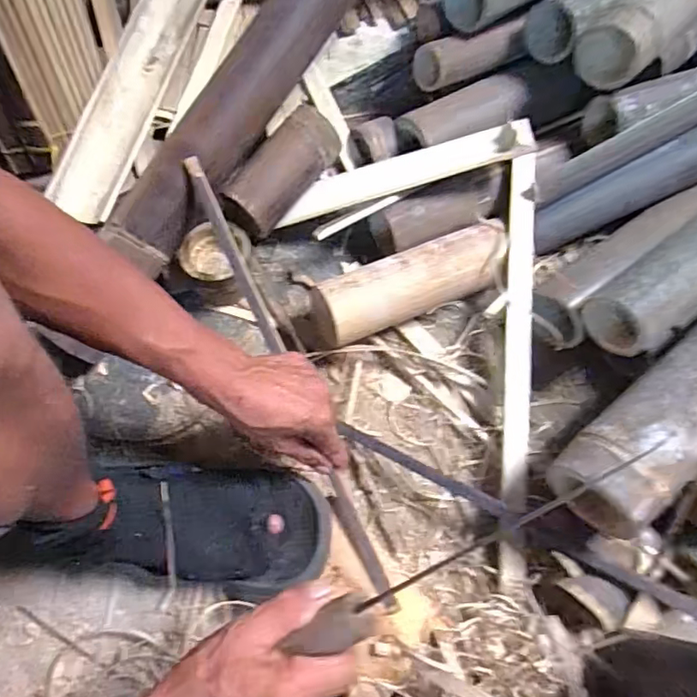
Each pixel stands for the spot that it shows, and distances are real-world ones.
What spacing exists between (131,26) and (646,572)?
2.543 ft

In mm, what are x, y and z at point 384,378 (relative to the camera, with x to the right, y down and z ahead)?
(35, 35, 638)

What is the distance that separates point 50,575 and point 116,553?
108 mm

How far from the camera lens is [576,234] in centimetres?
69.1

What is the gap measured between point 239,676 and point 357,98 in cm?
68.2

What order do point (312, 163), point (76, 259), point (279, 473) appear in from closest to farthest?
point (76, 259), point (279, 473), point (312, 163)

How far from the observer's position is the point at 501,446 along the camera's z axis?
0.62 m

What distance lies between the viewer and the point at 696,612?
0.52 meters

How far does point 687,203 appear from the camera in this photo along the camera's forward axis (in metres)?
0.66

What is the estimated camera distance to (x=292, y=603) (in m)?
0.35

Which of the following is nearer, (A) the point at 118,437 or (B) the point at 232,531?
(B) the point at 232,531

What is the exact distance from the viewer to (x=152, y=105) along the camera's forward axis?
61.9 centimetres

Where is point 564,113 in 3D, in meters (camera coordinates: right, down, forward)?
(0.245, -0.274, 0.701)

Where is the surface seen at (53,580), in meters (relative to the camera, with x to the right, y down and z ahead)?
(-0.300, 0.234, 0.529)

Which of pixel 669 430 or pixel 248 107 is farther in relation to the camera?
pixel 248 107

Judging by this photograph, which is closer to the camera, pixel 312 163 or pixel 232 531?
pixel 232 531

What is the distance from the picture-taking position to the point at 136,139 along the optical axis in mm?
604

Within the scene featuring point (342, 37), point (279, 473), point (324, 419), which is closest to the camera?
point (324, 419)

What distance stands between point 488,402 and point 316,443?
23.3 cm

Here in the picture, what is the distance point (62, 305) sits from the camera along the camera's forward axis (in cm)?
36.8

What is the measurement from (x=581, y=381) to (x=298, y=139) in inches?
16.32

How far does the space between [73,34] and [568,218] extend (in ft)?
1.87

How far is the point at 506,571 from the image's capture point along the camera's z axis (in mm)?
565
